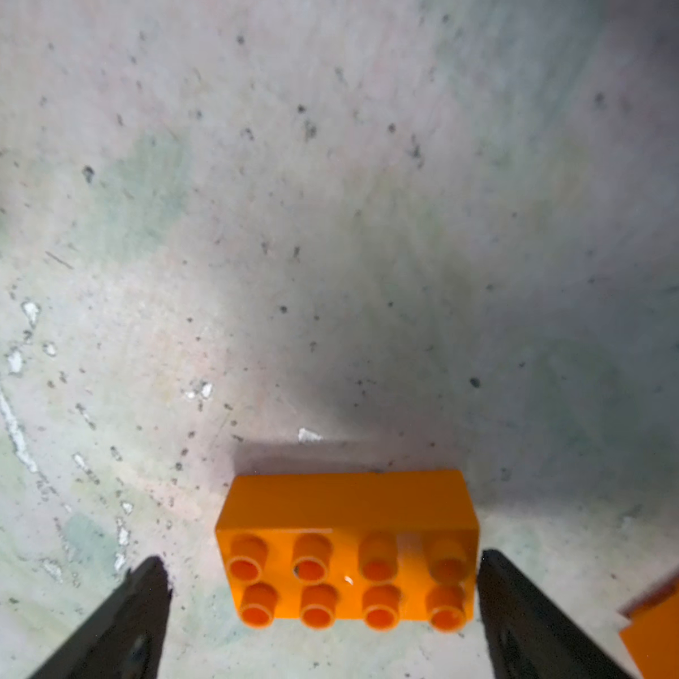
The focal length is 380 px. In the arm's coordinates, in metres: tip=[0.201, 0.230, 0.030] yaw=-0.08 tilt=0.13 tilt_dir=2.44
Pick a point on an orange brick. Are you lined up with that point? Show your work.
Orange brick: at (348, 550)
Spot straight below the gripper: (314, 567)
Offset right in the picture ≈ 0.009 m
Offset up in the picture ≈ 0.006 m
Picture right, in the arm's axes = (cos(yaw), sin(yaw)) = (cos(-0.08), sin(-0.08)) = (0.997, -0.080)
Picture up, in the arm's axes = (-sin(yaw), cos(yaw)) = (0.080, 0.997)
Move = offset right × picture right + offset up × picture up = 0.009 × (0.997, -0.080) + 0.006 × (0.080, 0.997) = (0.009, 0.005) m
New position = tip + move = (0.201, 0.230) + (0.009, 0.005) = (0.210, 0.235) m
Length of the move = √(0.009² + 0.005²) = 0.010 m
Lined up (within 0.02 m)? 0.010 < 0.02, so yes
